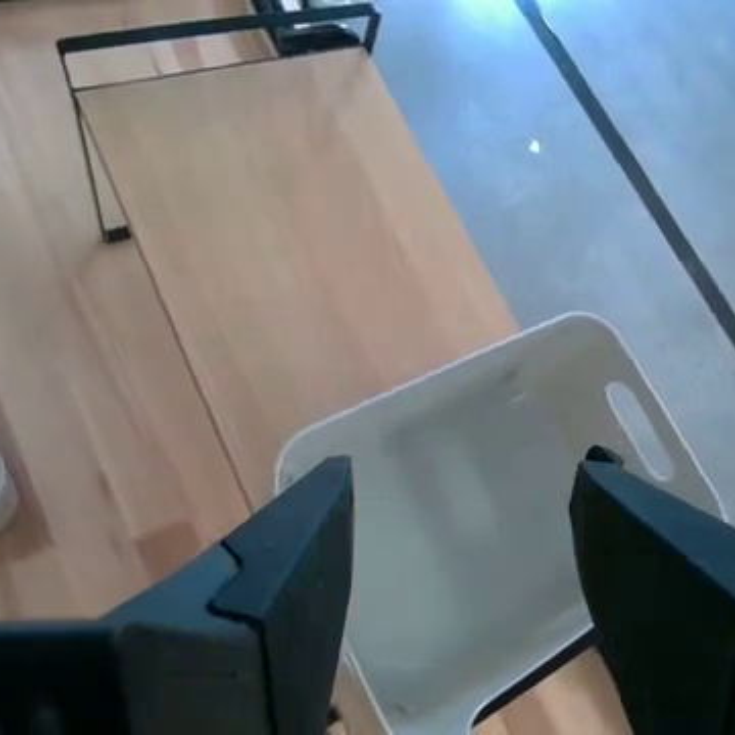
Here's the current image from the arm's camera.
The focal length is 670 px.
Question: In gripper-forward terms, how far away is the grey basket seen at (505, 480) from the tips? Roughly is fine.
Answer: 22 cm.

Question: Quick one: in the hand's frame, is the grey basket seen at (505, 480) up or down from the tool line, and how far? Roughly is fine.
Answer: 13 cm down.

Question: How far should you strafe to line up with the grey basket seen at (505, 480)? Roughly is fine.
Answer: 4 cm right.

